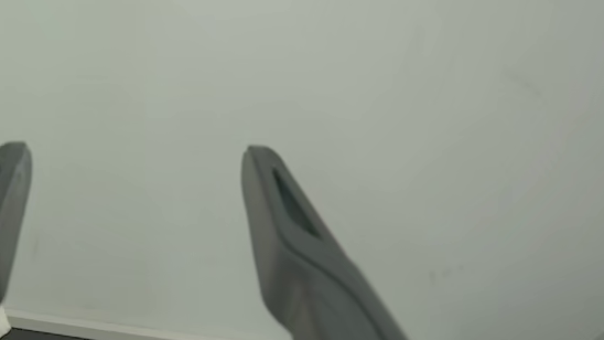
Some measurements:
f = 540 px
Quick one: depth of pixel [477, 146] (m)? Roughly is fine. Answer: Close to 0.65m.
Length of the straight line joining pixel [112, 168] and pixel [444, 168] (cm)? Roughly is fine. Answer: Estimated: 40cm.
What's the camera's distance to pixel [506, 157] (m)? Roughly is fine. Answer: Its depth is about 0.65m.
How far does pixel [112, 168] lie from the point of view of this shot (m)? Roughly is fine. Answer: The camera is 0.70m from pixel [112, 168].
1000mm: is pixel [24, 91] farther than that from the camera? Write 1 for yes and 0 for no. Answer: 0
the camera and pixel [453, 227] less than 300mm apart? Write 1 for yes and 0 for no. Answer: 0
